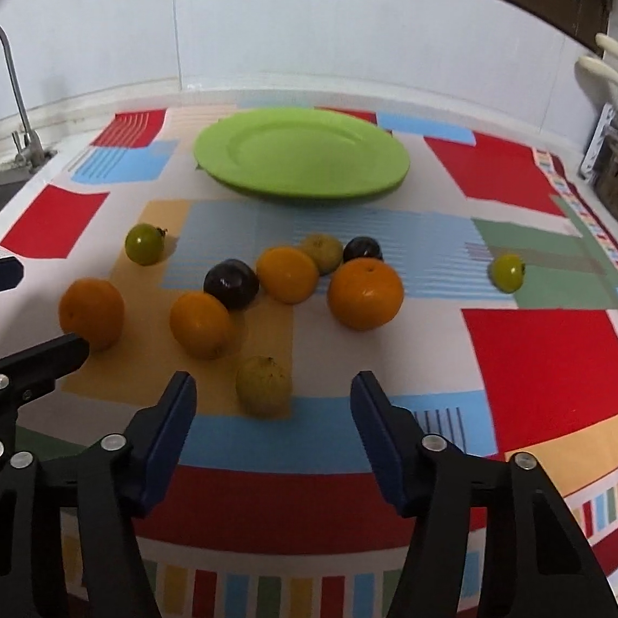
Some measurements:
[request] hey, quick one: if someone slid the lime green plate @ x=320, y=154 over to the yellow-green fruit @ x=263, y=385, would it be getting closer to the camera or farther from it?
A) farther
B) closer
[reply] B
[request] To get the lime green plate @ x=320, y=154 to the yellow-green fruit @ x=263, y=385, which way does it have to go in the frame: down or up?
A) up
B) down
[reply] B
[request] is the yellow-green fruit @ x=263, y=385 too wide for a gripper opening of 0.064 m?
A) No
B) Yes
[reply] A
